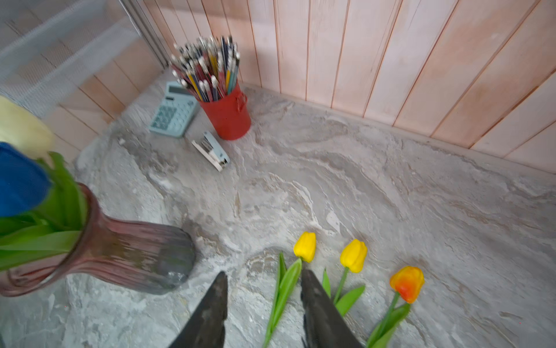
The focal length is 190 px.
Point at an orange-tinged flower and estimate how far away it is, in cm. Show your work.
Location: (408, 280)
Edge pixels: (399, 292), (421, 271)
Apparent size = √((421 - 399)² + (292 - 271)²) = 30 px
Physical size ≈ 4.2 cm
Distance from the camera = focal length · physical size / apparent size = 190 · 4.2 / 30 = 26.6 cm
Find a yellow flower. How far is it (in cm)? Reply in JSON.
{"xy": [305, 245], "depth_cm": 30.9}
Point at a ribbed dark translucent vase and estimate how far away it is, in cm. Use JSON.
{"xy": [137, 255], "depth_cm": 25.4}
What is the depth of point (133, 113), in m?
0.60
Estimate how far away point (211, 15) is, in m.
0.49
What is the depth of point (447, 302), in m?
0.27
